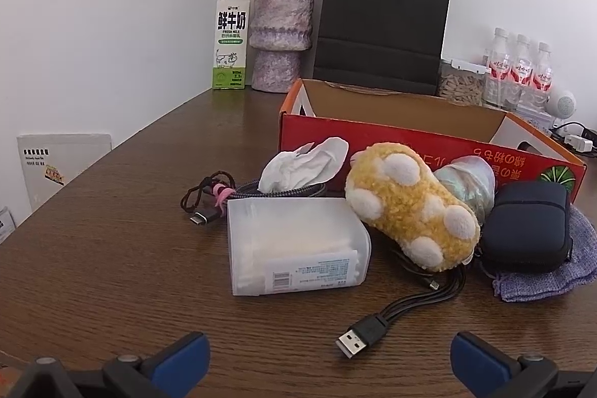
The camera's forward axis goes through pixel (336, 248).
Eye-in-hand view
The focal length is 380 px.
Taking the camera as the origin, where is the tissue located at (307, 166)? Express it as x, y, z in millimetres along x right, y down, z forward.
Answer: (-18, -58, 287)
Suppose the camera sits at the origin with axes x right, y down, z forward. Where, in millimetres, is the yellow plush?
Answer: (40, -31, 235)
